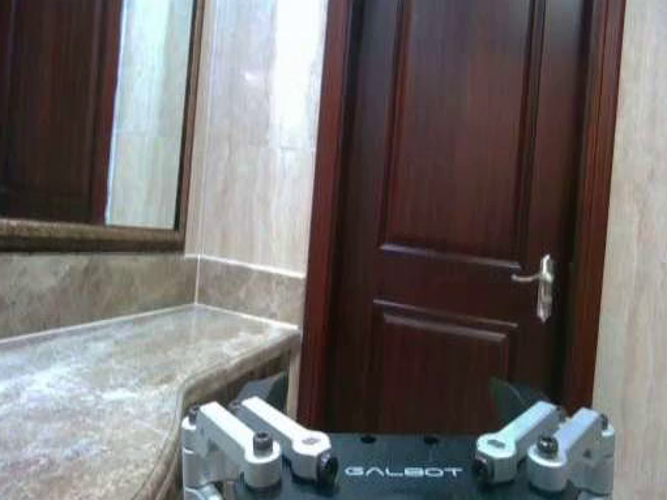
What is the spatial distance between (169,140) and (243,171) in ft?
0.907

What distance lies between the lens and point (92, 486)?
466 mm

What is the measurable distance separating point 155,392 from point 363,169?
0.848 m

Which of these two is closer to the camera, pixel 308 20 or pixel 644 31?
pixel 644 31

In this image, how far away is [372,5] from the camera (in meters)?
1.375

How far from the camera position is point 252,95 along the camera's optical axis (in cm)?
139.3

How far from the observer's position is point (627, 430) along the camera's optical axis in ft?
3.465

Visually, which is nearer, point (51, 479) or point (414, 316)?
point (51, 479)

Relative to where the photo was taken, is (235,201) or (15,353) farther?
(235,201)

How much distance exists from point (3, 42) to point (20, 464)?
1723 mm

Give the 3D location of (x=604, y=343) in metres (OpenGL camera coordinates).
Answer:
(0.734, -0.190, -1.080)

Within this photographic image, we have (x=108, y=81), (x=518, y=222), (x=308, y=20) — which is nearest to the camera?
(x=518, y=222)

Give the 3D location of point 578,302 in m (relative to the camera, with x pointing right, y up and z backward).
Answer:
(0.664, -0.106, -1.086)

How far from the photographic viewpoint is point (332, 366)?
4.444 ft

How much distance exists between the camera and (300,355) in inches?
50.84

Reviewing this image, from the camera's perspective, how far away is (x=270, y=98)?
1373mm

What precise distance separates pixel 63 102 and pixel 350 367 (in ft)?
4.198

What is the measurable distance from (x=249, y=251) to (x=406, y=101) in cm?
61.5

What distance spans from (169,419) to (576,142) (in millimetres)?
1177

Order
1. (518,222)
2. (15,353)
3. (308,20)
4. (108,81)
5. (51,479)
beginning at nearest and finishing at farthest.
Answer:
(51,479), (15,353), (518,222), (308,20), (108,81)

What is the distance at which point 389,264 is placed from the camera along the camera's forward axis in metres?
1.341

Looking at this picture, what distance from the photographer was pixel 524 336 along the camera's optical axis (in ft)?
4.016

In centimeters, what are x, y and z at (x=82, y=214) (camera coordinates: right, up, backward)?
(-85.5, 9.2, -152.7)
